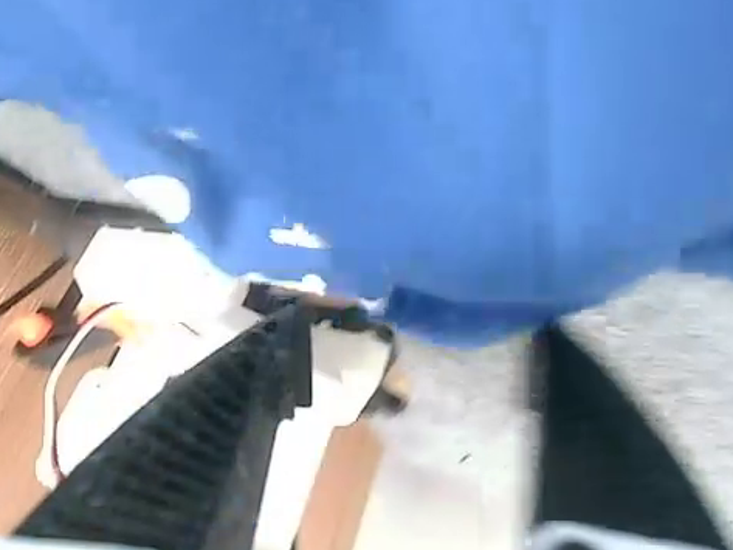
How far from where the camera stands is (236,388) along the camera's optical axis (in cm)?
11.1

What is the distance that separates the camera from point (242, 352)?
0.388 ft

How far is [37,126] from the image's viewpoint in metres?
0.173

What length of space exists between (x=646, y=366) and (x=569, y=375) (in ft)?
0.243

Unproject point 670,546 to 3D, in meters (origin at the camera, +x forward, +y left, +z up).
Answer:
(0.080, -0.033, -0.030)

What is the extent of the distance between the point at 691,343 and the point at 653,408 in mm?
40

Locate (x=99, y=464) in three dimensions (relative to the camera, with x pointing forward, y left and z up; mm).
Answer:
(93, 35, -25)

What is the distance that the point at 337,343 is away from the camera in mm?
213

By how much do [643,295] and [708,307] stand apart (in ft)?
0.041

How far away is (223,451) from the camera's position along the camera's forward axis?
0.099 metres

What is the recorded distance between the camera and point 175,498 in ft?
0.296

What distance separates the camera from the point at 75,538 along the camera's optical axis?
8.3 cm

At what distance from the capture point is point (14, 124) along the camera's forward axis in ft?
0.580

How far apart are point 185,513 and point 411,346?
5.07 inches

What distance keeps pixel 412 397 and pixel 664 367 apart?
93 mm

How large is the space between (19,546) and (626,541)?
2.60 inches

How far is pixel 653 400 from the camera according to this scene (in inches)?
7.54

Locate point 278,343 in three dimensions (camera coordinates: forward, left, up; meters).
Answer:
(0.123, 0.015, -0.012)
